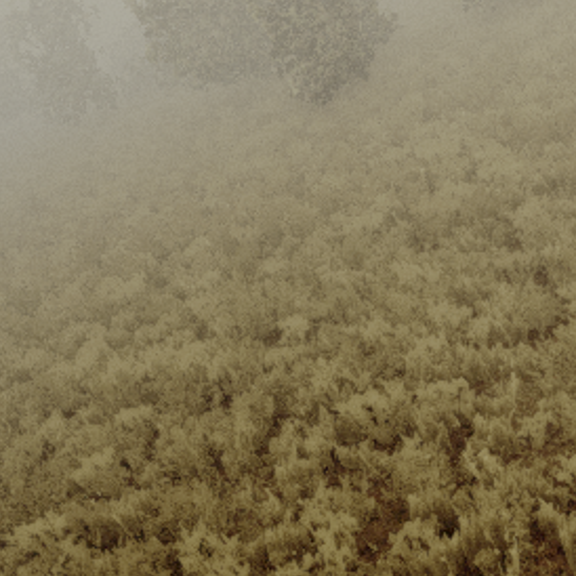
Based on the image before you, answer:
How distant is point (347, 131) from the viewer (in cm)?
1463

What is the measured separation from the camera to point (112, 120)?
30.1 metres

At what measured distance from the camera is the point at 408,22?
74.7 feet

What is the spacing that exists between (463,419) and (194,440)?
2.62m

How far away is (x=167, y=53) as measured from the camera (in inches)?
834

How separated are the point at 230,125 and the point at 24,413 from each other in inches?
499

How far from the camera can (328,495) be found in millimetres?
5794

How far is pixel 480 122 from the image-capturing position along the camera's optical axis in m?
12.1

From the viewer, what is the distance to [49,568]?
247 inches

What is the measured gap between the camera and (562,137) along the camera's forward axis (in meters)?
11.0

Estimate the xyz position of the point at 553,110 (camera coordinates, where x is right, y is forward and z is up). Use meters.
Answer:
(4.13, 11.99, 2.87)

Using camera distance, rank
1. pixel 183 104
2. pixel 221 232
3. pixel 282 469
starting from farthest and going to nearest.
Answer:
1. pixel 183 104
2. pixel 221 232
3. pixel 282 469

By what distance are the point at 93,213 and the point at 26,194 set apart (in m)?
8.32

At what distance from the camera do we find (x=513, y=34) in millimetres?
16155

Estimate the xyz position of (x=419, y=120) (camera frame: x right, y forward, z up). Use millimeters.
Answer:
(2353, 13633, 3186)

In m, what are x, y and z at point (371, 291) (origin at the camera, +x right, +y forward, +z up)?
(0.99, 9.15, -0.04)

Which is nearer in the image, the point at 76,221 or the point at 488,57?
the point at 488,57

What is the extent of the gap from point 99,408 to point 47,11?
27.0 meters

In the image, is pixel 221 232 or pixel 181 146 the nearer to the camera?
pixel 221 232

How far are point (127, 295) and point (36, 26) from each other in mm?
23048

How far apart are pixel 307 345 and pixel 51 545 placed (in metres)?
3.63

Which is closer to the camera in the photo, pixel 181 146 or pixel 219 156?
pixel 219 156

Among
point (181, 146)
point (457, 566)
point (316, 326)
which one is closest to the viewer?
point (457, 566)
